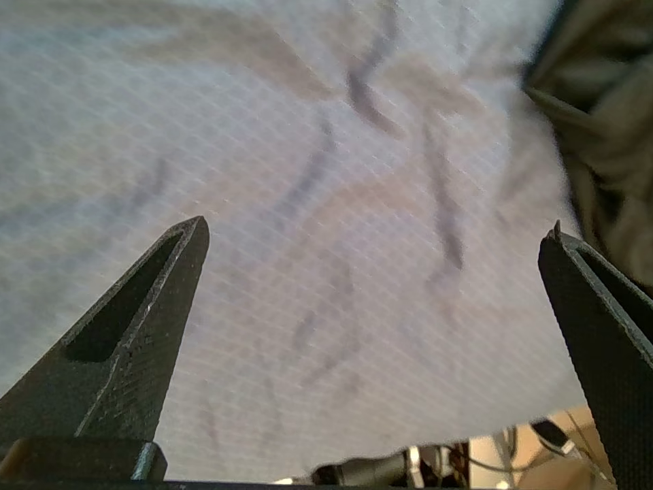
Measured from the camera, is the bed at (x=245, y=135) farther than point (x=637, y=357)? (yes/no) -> yes
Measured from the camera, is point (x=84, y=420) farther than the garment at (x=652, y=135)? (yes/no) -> no
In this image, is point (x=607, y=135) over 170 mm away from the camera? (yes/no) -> yes
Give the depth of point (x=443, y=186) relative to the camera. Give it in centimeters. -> 24 cm, roughly.
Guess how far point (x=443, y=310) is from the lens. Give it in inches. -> I'd estimate 10 in.
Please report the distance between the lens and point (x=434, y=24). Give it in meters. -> Somewhere near 0.22 m.
